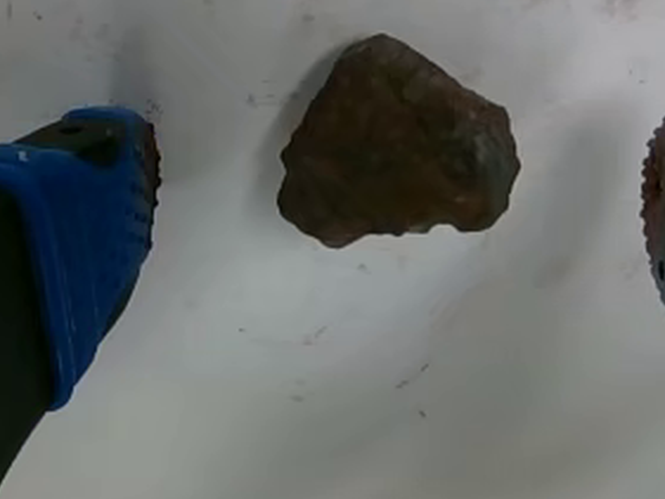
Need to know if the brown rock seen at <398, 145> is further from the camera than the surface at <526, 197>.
No.

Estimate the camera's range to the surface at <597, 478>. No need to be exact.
17 cm.

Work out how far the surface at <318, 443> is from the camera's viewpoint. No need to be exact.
15 cm.

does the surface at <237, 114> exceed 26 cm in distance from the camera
No.

